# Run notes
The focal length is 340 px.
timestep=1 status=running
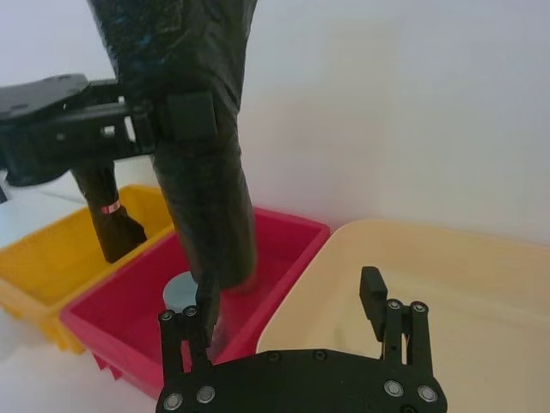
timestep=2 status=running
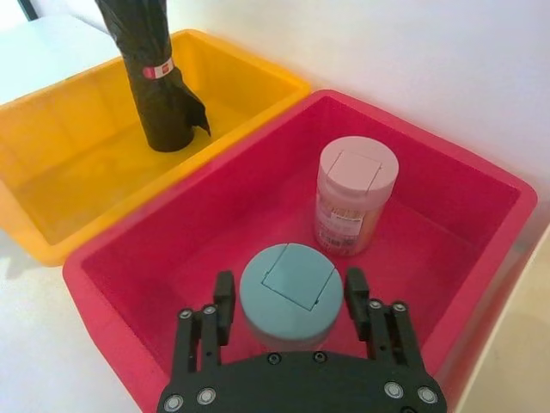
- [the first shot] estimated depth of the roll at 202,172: 15.7 centimetres.
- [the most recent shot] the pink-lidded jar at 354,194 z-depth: 20.2 centimetres.
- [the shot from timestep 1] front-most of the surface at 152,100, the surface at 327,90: The surface at 152,100.
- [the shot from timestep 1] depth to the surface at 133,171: 56.6 centimetres.
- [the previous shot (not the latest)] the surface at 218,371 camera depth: 11.1 centimetres.
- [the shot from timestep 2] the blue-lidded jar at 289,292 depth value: 15.6 centimetres.
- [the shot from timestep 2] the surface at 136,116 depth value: 35.6 centimetres.
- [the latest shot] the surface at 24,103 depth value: 27.8 centimetres.
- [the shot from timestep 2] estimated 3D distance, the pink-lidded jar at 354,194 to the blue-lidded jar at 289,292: 7.7 centimetres.
